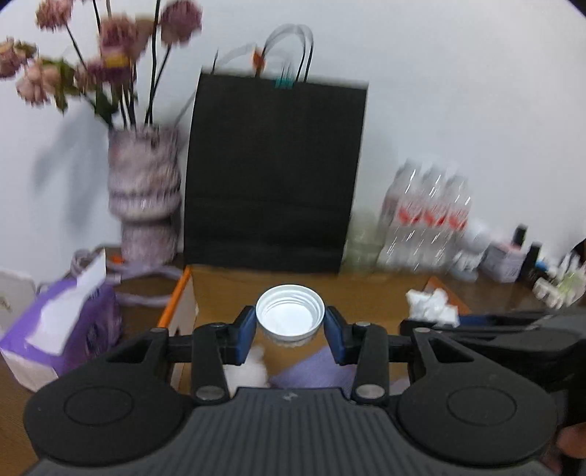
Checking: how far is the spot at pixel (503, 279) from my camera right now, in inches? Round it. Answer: 21 inches
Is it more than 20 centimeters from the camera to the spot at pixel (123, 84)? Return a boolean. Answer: true
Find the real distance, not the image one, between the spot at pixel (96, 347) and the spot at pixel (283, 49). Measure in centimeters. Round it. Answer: 54 centimeters
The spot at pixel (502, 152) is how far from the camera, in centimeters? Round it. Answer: 50 centimeters
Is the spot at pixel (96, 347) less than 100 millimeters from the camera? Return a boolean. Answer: false
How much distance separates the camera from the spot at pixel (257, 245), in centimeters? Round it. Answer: 43 centimeters
